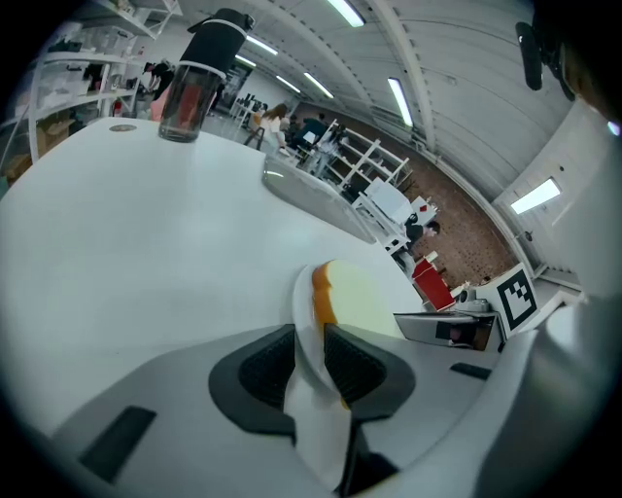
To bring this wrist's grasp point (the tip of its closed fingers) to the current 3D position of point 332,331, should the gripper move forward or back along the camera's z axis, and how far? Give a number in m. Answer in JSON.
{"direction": "back", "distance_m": 0.019}

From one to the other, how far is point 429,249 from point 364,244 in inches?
147.68

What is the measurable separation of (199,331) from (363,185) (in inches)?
164.26

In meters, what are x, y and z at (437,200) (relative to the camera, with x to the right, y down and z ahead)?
(3.067, -1.195, 2.769)

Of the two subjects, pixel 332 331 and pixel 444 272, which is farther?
pixel 444 272

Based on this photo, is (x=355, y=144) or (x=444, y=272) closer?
(x=444, y=272)

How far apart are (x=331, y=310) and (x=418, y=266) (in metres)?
3.425

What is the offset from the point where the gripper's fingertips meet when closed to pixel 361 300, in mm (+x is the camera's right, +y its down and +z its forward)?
(40, -7, 19)

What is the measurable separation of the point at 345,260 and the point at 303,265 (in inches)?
3.96

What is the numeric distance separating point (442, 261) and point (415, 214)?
1.559 m

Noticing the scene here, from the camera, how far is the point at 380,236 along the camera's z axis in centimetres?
151.9

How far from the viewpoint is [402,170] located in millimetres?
3158

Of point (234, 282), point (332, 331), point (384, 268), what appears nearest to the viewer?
point (332, 331)

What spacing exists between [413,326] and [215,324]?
0.682ft

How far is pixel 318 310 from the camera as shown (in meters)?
0.123

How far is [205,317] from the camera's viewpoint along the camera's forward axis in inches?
3.23

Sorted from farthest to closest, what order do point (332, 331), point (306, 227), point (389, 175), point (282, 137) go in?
1. point (389, 175)
2. point (282, 137)
3. point (306, 227)
4. point (332, 331)

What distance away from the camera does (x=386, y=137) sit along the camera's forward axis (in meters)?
3.404

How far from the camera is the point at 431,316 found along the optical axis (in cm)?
14.4

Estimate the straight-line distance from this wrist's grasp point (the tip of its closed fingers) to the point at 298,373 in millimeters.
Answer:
45

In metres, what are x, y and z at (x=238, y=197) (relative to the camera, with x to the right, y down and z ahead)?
(-0.098, -0.073, 0.186)

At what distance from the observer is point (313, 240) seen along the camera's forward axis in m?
0.228

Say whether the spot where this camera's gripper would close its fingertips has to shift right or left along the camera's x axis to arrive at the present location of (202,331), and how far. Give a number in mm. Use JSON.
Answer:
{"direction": "left", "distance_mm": 77}

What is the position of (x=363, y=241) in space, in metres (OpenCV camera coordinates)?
(0.147, -0.024, 0.385)

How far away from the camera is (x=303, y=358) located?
99 millimetres

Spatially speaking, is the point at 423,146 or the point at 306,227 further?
the point at 423,146

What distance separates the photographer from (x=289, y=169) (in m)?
0.418
